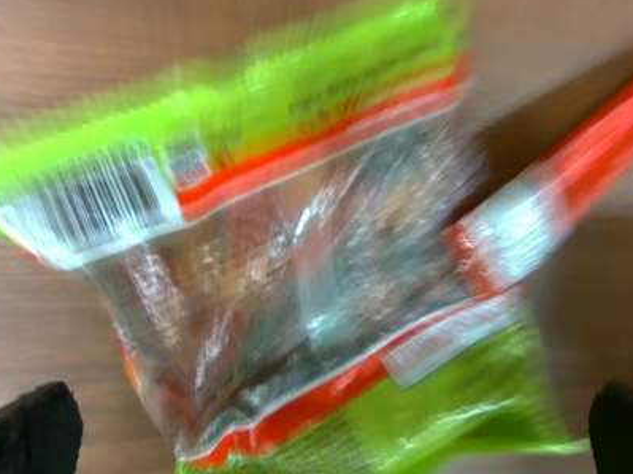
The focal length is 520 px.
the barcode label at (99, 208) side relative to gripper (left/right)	left
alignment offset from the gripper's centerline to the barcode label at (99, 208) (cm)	left 5.5, up 2.4
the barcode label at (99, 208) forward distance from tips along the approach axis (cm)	3.9
